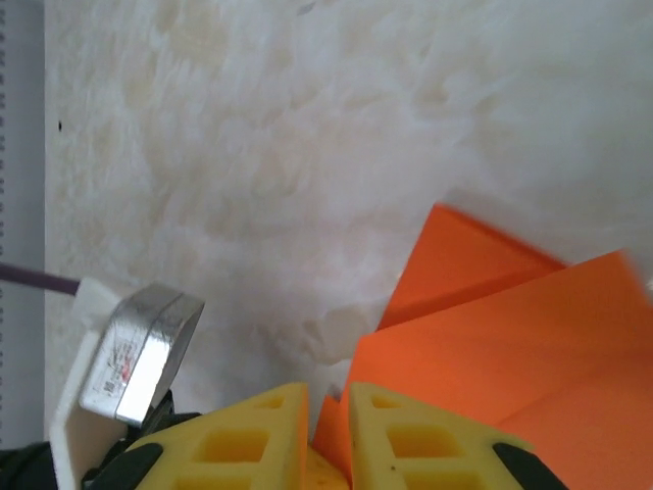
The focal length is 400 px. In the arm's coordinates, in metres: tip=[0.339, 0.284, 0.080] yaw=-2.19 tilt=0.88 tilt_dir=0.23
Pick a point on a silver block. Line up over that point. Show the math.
Silver block: at (138, 351)
Spot straight below the gripper: (453, 359)
Error right in the image ≈ -0.071 m
Error up in the image ≈ 0.005 m
Image right, in the arm's axes = (cos(yaw), sin(yaw)) = (cos(-2.19), sin(-2.19)) = (-0.580, -0.814)
Image up, in the arm's axes = (-sin(yaw), cos(yaw)) = (0.814, -0.580)
Move = error right · image right + error up · image up = -0.071 · (-0.580, -0.814) + 0.005 · (0.814, -0.580) = (0.045, 0.055) m
Goal = tip + move = (0.339, 0.284) + (0.045, 0.055) = (0.384, 0.339) m
Length of the move = √(0.045² + 0.055²) = 0.071 m
Lined up before the move (within 0.02 m)? 0.071 ≥ 0.02, so no
